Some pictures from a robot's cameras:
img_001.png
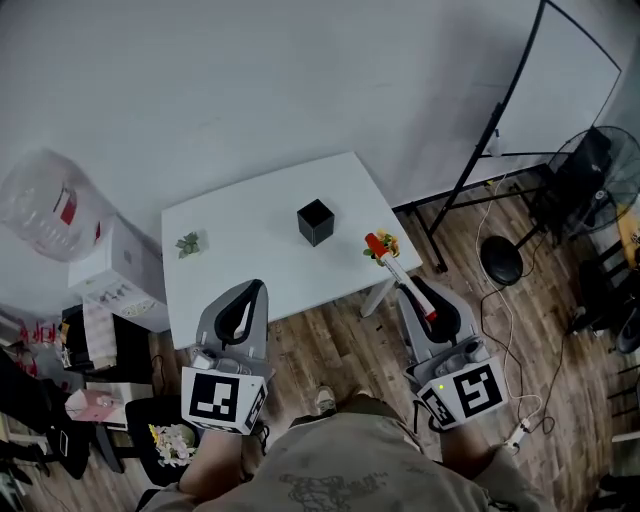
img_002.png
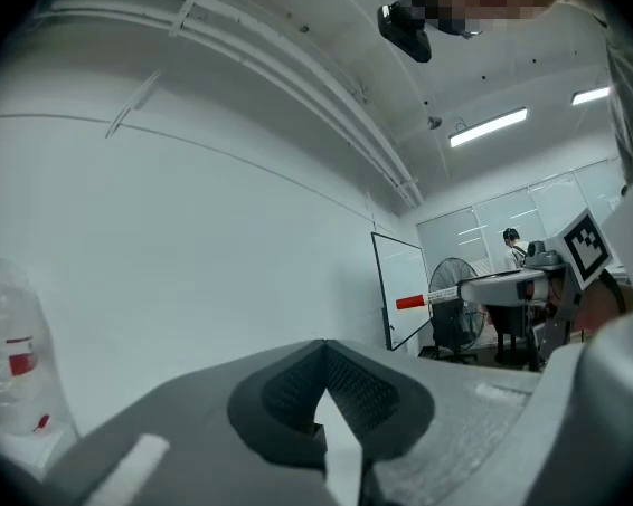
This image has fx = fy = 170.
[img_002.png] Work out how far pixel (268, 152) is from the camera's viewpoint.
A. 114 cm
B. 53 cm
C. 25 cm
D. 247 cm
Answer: A
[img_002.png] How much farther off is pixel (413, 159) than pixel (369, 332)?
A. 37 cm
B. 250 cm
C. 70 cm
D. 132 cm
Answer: D
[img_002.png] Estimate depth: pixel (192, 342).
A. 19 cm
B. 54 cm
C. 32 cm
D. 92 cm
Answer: B
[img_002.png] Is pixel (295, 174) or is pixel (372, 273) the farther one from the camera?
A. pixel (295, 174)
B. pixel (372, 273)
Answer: B
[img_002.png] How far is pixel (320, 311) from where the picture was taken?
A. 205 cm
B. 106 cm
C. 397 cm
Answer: B
